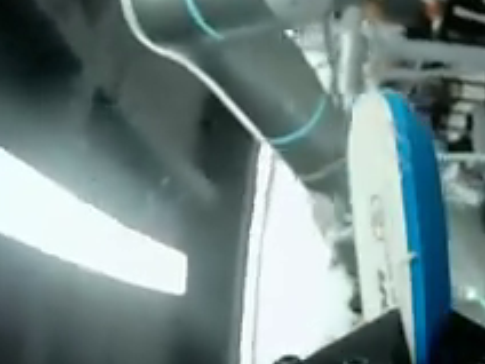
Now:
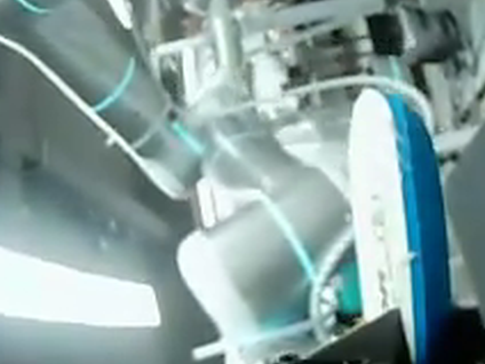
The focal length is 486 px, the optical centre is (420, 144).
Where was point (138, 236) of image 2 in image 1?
[186, 200]
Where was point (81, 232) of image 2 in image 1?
[132, 181]
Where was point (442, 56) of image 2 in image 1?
out of view
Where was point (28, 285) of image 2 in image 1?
[68, 224]
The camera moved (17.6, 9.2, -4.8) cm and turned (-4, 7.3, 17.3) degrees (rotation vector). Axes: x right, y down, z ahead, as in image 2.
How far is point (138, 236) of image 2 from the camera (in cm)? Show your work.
In image 1: (186, 200)
Lens distortion: too large to triangulate
Estimated depth ≈ 430.6 cm
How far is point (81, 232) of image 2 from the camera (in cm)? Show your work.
In image 1: (132, 181)
Lens distortion: too large to triangulate
Estimated depth ≈ 317.7 cm
